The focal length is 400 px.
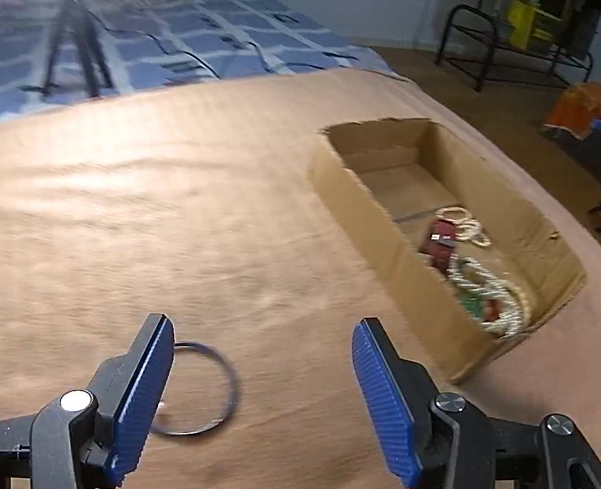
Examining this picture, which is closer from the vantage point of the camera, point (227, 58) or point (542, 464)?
point (542, 464)

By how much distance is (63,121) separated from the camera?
426 millimetres

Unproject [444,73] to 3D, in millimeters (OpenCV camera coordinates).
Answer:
(762, -862, 1822)

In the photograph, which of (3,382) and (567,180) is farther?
(567,180)

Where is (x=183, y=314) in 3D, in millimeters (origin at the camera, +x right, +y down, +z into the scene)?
(-85, 53, 281)

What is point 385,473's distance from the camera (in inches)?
8.82

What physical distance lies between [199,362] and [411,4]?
7.301 feet

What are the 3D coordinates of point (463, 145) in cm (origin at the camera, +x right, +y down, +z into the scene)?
(18.6, -10.9, 41.2)

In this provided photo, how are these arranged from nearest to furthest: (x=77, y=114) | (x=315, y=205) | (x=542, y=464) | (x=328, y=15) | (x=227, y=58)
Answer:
(x=542, y=464) < (x=315, y=205) < (x=77, y=114) < (x=227, y=58) < (x=328, y=15)

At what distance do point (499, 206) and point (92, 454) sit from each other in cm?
41.9

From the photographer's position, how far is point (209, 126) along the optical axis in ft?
1.52

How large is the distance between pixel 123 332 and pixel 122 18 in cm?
90.3

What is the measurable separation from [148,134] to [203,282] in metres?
0.23

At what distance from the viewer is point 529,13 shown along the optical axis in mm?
1660

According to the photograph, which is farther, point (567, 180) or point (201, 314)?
point (567, 180)

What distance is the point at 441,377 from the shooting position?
0.28 meters

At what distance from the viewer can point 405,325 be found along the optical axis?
0.31 meters

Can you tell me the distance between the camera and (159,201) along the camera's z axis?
1.178 feet

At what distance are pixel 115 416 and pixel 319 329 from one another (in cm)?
23.3

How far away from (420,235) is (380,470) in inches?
8.94

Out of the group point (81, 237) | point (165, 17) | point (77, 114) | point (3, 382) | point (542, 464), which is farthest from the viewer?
point (165, 17)

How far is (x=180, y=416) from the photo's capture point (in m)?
0.23

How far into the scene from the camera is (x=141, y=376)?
0.08 metres
